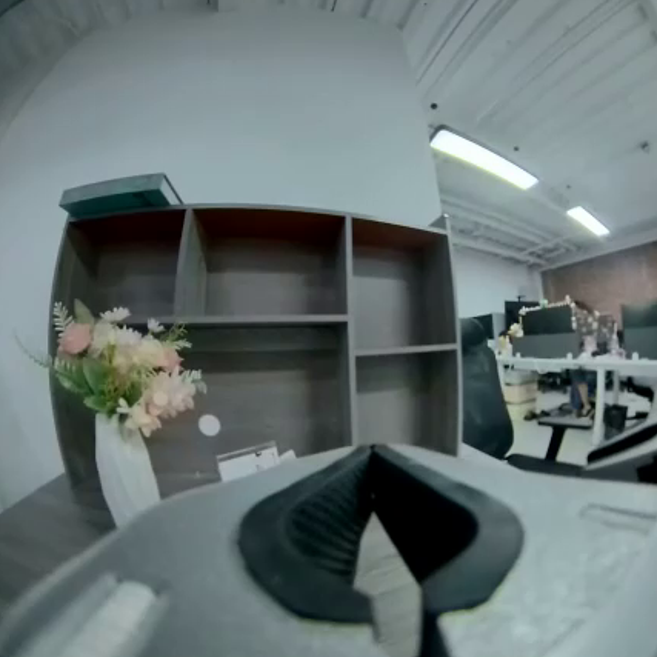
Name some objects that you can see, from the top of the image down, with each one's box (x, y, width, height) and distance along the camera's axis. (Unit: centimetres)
- grey wooden shelf unit: [52, 206, 408, 277], 51.2 cm
- black computer monitor: [505, 300, 20, 29], 346.5 cm
- black computer monitor: [522, 305, 52, 30], 183.6 cm
- black office chair: [460, 318, 172, 164], 91.0 cm
- white card: [257, 443, 23, 26], 30.9 cm
- white card: [218, 454, 40, 28], 26.4 cm

